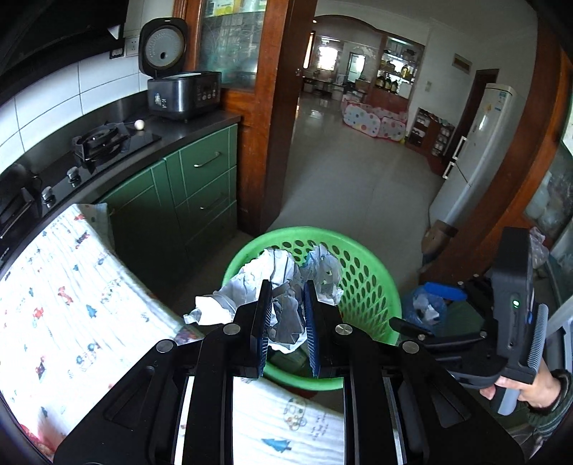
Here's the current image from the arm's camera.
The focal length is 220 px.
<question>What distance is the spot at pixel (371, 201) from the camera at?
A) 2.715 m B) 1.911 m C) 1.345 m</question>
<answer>B</answer>
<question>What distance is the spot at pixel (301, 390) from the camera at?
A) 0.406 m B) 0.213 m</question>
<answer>B</answer>
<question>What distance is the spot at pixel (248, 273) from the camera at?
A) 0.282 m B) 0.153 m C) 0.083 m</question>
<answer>B</answer>
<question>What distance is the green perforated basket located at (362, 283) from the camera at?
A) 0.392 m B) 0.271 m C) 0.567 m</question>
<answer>A</answer>
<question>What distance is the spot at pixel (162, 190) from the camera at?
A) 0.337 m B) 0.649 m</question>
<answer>B</answer>
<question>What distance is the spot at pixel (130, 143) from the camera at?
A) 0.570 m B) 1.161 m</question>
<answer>A</answer>
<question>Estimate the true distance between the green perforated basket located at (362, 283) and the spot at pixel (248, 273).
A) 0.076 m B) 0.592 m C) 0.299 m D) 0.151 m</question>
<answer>C</answer>
